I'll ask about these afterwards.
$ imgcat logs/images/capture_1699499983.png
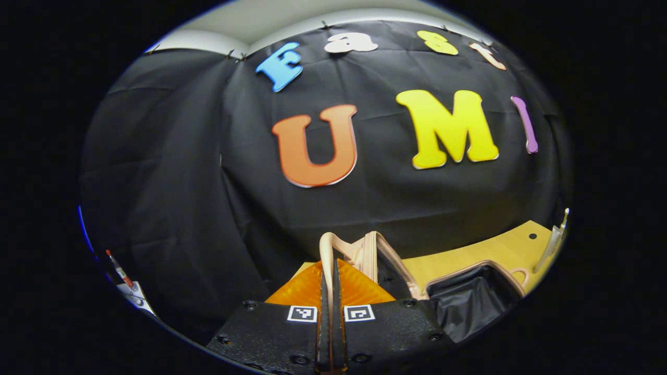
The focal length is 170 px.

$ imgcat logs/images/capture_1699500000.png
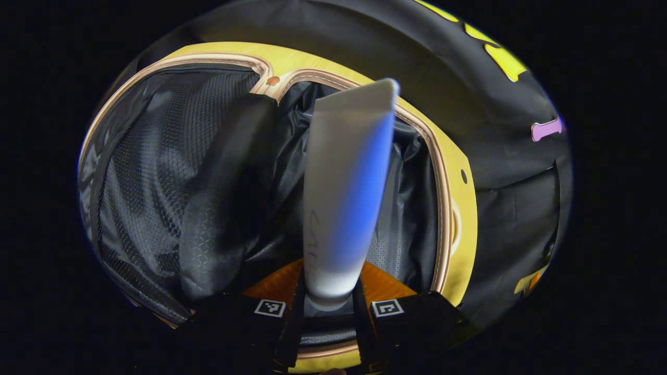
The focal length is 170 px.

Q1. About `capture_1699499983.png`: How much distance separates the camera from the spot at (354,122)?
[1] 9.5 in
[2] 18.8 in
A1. [2] 18.8 in

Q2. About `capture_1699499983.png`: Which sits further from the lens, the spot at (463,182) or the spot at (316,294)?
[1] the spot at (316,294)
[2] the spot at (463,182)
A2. [2] the spot at (463,182)

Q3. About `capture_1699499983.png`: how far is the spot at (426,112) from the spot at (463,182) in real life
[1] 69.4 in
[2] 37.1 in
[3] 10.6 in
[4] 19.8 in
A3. [3] 10.6 in

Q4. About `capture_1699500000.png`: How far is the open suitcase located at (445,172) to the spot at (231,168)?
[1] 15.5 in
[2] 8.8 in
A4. [2] 8.8 in

